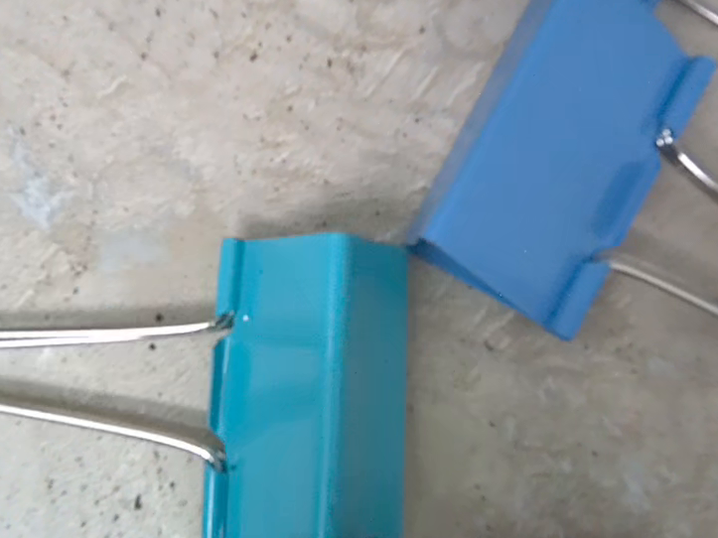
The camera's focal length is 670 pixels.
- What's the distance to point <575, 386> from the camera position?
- 4.9 inches
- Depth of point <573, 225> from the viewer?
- 4.4 inches
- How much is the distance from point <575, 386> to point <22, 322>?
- 4.0 inches
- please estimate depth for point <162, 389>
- 4.8 inches
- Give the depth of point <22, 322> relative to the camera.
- 4.8 inches
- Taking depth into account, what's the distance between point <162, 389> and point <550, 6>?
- 3.5 inches
